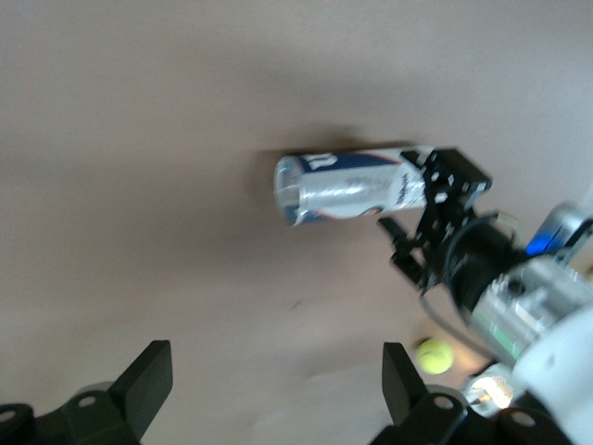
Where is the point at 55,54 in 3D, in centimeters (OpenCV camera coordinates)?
(-19.2, -13.5, 27.9)

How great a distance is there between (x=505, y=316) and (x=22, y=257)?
0.426 meters

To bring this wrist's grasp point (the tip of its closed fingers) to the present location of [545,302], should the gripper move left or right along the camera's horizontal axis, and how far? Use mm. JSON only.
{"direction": "right", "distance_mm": 175}

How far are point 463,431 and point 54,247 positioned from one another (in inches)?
15.21

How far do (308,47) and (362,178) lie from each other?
0.461 feet

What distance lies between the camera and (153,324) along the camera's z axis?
0.445 meters

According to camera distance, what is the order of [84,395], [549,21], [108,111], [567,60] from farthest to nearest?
1. [567,60]
2. [549,21]
3. [108,111]
4. [84,395]

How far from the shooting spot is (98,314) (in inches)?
16.14

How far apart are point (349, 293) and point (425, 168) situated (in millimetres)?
275

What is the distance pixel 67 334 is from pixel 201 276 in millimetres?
162

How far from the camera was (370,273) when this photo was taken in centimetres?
55.8

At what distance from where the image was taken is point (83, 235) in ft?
1.173

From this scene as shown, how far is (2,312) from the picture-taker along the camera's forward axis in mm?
366

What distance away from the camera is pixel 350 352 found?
0.647 meters

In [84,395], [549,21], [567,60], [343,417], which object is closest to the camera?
[84,395]

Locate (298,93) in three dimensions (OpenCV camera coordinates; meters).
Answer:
(-0.001, -0.138, 0.372)

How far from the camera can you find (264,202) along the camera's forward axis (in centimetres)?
42.0

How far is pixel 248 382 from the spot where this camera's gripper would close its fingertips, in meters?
0.459

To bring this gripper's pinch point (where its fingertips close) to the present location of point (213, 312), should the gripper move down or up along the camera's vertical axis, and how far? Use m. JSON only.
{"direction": "down", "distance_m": 0.052}

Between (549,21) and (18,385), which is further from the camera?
(549,21)

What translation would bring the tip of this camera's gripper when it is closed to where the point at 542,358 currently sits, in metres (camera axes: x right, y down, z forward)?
(0.165, 0.022, 0.063)

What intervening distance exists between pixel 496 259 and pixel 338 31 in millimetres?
259

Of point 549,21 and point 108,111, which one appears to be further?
point 549,21

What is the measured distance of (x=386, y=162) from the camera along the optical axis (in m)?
0.391

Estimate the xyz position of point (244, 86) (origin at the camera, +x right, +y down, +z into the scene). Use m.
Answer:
(-0.054, -0.135, 0.347)

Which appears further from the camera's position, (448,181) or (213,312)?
(213,312)

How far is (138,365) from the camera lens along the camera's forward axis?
0.127 metres
